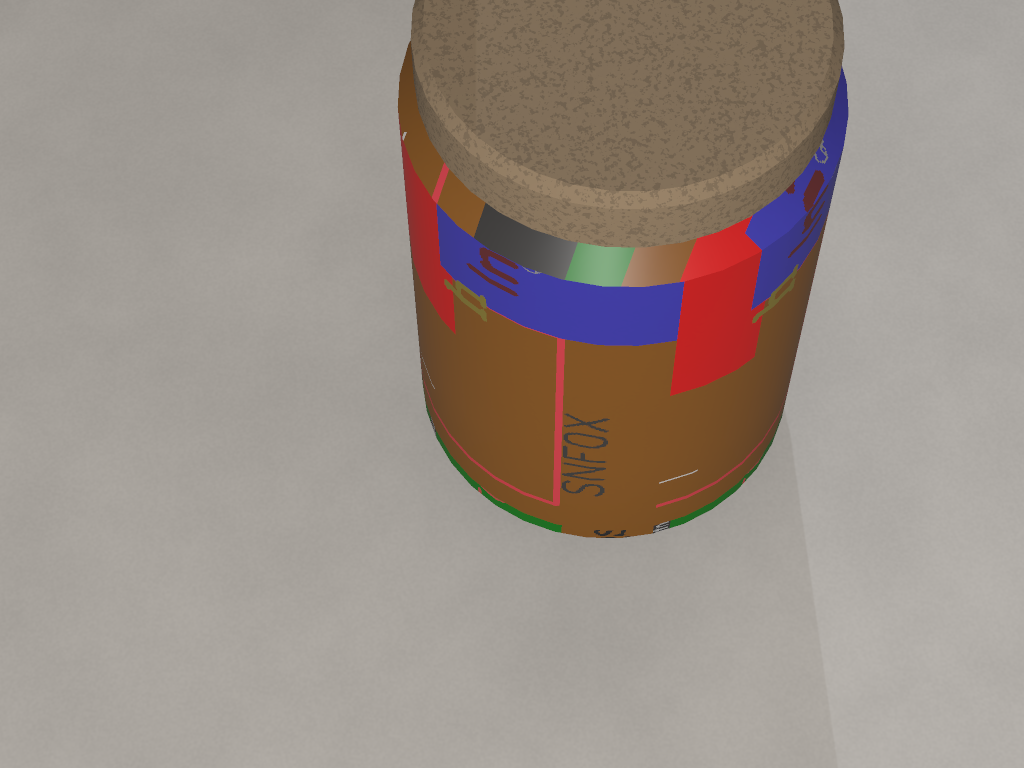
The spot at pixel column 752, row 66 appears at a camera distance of 33.6 cm.
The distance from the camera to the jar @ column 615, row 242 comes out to 33.4 cm.
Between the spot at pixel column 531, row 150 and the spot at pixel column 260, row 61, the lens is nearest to the spot at pixel column 531, row 150.
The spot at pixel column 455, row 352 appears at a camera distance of 38.7 cm.
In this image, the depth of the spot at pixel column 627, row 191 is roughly 32.5 cm.
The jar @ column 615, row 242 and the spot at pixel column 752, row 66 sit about 3.6 cm from each other.
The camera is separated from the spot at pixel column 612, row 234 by 33.2 cm.
